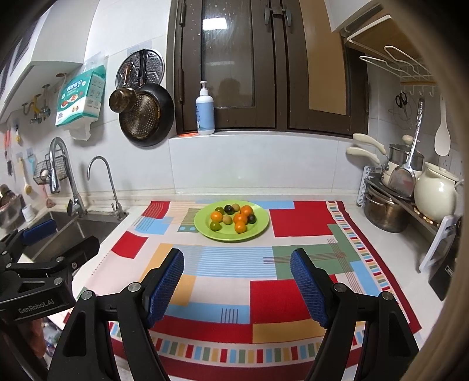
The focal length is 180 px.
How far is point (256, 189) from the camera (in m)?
0.623
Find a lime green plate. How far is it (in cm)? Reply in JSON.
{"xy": [227, 234], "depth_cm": 46.5}
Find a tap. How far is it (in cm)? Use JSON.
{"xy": [121, 214], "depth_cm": 58.3}
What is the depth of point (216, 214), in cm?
52.1
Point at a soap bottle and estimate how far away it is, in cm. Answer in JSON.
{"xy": [204, 103], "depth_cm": 50.4}
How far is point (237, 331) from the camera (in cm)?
23.5
